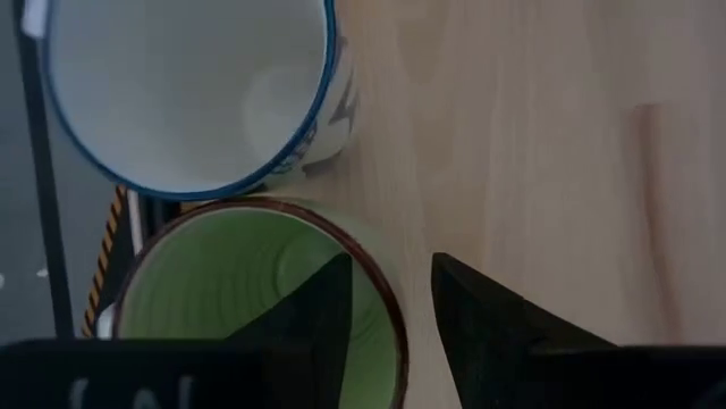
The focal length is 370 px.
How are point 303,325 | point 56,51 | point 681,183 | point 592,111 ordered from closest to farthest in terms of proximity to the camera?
point 303,325 < point 56,51 < point 592,111 < point 681,183

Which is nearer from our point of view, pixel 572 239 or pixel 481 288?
pixel 481 288

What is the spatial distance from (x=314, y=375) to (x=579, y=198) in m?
0.172

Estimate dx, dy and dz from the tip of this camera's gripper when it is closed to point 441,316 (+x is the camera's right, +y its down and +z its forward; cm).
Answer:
(1.0, 0.9, -1.3)

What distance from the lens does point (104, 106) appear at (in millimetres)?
105

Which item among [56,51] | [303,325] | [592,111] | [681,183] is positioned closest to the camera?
[303,325]

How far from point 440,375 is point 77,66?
0.198 meters

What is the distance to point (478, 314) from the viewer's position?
0.245 feet

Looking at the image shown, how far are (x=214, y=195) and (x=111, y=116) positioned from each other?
0.041 metres

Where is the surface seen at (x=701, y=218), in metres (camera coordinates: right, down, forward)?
(0.198, 0.006, 0.215)

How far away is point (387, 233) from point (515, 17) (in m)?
0.127

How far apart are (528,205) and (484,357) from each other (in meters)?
0.131

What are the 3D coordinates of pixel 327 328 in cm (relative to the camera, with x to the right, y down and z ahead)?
(-0.7, 2.1, 6.5)

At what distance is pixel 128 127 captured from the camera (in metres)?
0.109

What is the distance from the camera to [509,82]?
185mm

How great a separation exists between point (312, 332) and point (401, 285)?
13.7 centimetres

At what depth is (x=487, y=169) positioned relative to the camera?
0.187 metres

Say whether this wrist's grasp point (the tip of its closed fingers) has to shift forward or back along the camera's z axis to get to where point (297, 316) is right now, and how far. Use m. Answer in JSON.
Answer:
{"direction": "back", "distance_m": 0.043}

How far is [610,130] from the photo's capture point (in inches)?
8.64

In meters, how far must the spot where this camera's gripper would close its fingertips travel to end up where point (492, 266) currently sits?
0.097

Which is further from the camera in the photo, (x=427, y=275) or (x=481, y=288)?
(x=427, y=275)

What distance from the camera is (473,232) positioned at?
0.621 feet

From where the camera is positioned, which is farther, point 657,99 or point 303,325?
point 657,99

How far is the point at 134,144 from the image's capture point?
0.107 m

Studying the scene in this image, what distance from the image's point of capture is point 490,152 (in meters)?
0.187

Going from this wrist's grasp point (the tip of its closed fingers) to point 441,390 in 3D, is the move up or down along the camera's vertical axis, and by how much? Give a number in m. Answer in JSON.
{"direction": "down", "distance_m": 0.078}

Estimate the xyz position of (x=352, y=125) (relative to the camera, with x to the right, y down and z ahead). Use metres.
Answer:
(-0.007, -0.043, 0.194)
